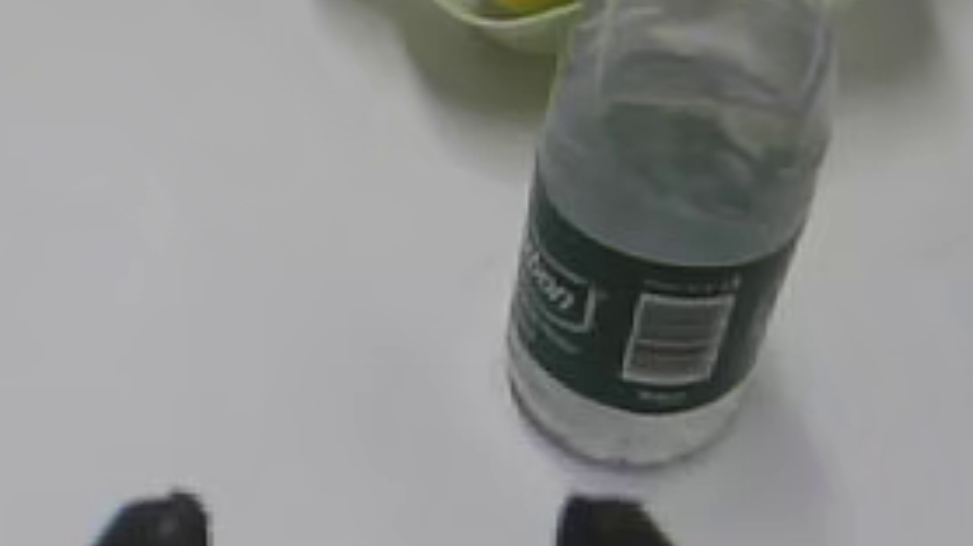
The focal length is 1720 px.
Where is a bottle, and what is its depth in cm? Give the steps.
Pixel: (684, 134)
Endpoints: (557, 80), (820, 152)
Size in the image = √((820 − 557)² + (152 − 80)²) = 273 px
Real size ≈ 5.4 cm
Depth = focal length × real size ÷ size in the image = 1720 × 5.4 ÷ 273 = 34.0 cm
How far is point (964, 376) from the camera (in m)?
0.43
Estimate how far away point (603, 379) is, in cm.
38.3
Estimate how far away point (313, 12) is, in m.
0.52
